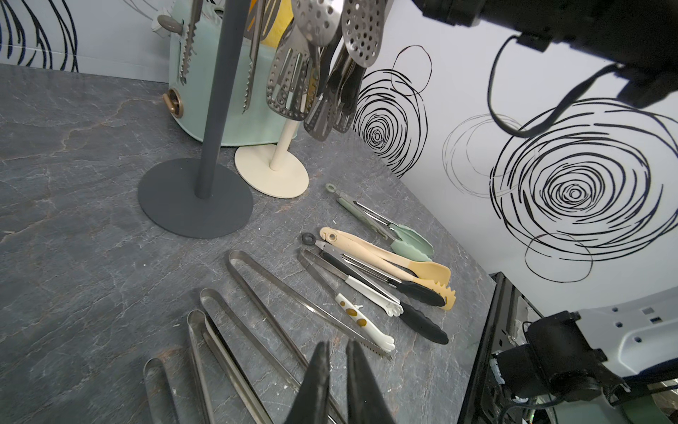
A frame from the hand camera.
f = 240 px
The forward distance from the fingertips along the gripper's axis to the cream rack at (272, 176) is 0.35 m.
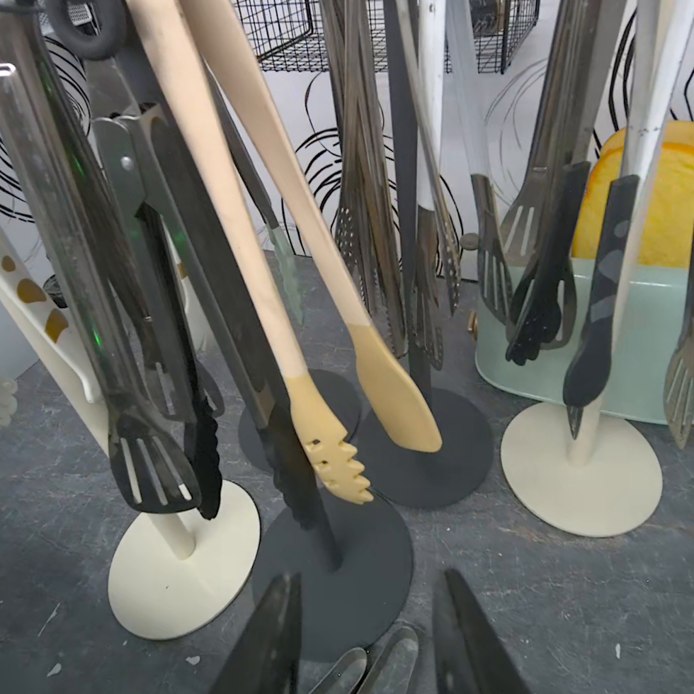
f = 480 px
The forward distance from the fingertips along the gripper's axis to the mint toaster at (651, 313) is 0.30 m.
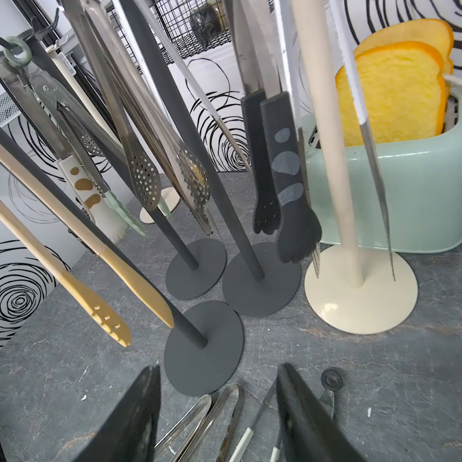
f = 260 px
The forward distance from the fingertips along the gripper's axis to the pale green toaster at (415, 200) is 0.22 m.
